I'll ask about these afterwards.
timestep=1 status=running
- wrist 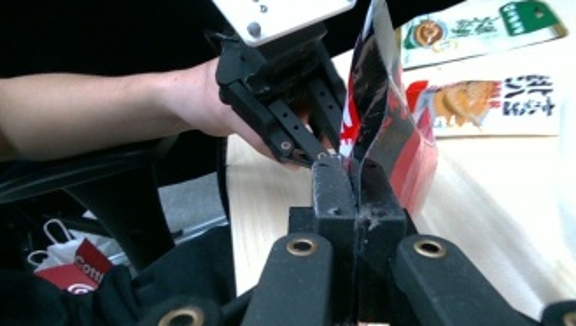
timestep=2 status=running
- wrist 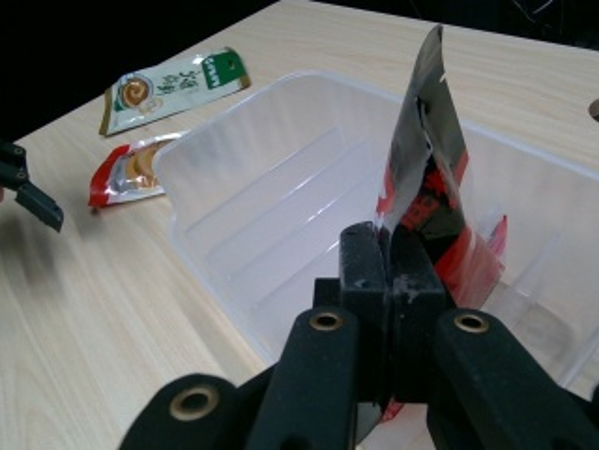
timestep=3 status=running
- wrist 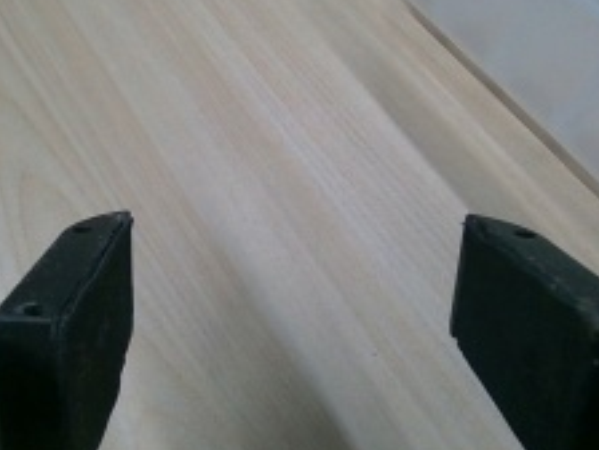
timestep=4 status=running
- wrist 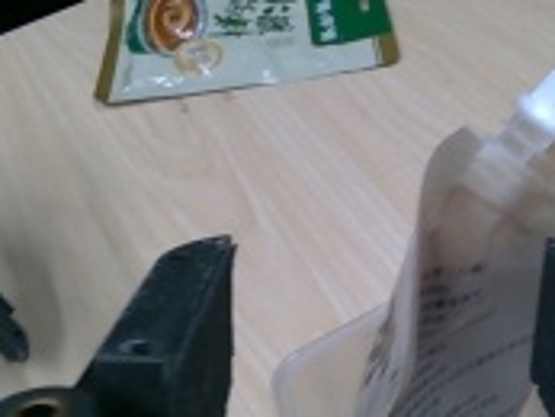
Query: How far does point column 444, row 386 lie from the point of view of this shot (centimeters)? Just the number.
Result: 18.0
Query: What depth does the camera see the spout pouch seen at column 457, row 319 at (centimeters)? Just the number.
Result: 16.9
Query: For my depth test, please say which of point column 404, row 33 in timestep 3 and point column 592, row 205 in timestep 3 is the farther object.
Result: point column 404, row 33 in timestep 3
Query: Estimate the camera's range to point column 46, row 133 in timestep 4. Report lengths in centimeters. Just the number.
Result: 42.0
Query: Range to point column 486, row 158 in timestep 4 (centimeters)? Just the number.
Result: 15.3
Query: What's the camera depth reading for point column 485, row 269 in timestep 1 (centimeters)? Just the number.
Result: 22.2
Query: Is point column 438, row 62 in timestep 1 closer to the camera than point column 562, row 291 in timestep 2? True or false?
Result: False.
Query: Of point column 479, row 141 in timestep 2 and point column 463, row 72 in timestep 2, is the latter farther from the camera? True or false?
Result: True.
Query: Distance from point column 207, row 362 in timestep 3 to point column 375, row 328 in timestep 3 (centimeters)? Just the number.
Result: 4.2
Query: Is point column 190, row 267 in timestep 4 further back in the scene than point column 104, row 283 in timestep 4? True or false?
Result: False.
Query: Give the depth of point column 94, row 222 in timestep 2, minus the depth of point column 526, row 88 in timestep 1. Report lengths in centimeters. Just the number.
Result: 7.4
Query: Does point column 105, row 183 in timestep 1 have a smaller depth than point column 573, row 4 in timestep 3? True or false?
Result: False.
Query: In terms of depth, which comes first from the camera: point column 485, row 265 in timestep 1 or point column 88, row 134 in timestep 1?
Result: point column 485, row 265 in timestep 1
